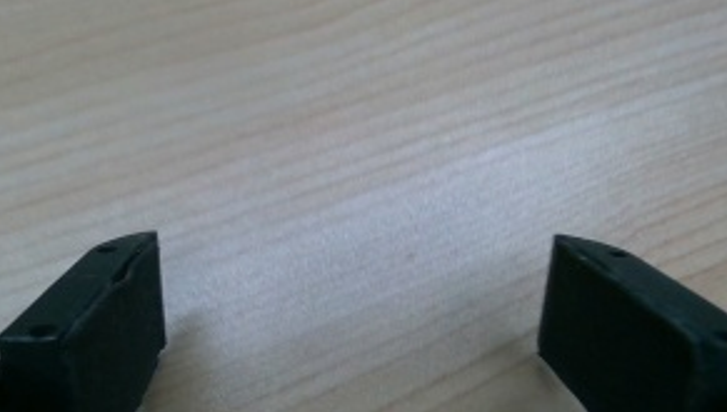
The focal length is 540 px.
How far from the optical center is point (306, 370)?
10.2cm

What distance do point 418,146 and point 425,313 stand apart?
0.042 metres

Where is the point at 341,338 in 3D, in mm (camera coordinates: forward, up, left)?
(106, -26, 5)

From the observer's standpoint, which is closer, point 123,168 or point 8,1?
point 123,168

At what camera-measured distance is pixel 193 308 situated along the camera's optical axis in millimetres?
106

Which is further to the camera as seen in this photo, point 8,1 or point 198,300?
point 8,1

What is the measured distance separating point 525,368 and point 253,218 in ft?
0.207

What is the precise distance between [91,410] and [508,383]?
7.5 centimetres

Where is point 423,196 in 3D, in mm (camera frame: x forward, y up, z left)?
(125, 2, -13)

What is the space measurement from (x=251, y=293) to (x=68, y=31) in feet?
0.310

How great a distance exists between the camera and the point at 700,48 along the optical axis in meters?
0.158

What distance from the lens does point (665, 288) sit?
2.99 inches

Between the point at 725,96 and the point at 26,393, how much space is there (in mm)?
166

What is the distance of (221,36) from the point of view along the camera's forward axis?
0.480 ft

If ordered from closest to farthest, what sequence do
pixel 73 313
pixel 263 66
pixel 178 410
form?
pixel 73 313
pixel 178 410
pixel 263 66

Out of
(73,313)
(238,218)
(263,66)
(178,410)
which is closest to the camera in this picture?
(73,313)

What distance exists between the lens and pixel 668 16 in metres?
0.164

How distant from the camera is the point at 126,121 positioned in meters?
0.129

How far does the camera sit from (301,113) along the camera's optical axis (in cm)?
13.5

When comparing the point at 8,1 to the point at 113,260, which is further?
the point at 8,1

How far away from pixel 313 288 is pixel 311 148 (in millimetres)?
36

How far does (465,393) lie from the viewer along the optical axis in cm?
10.3

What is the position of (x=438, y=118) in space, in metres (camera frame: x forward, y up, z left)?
(0.137, 0.021, -0.018)
